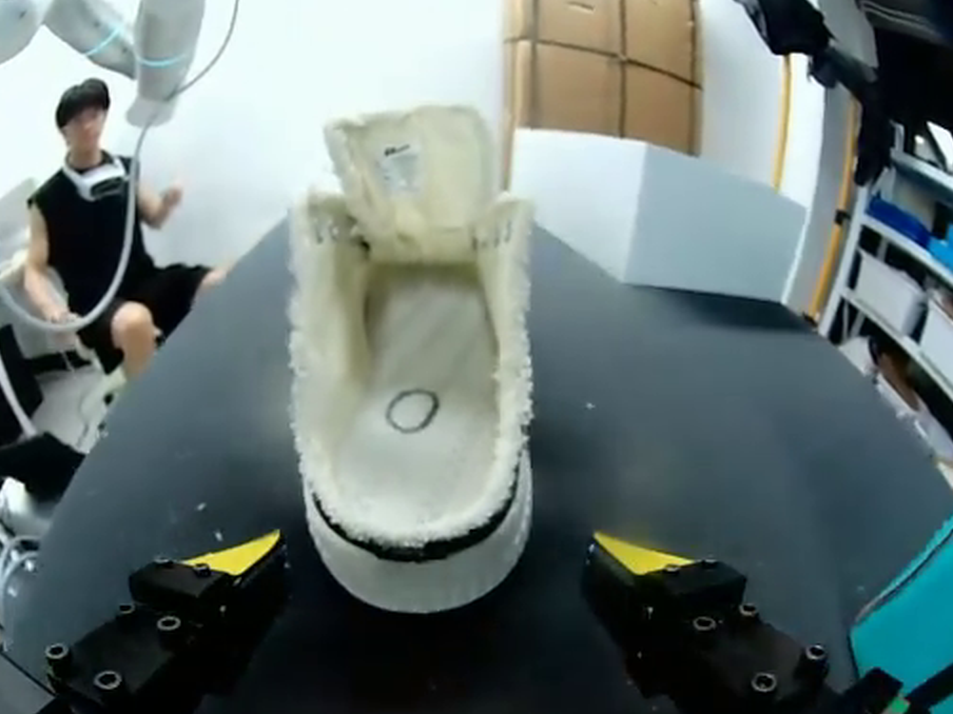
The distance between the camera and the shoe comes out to 8 inches.
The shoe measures 3 inches across.
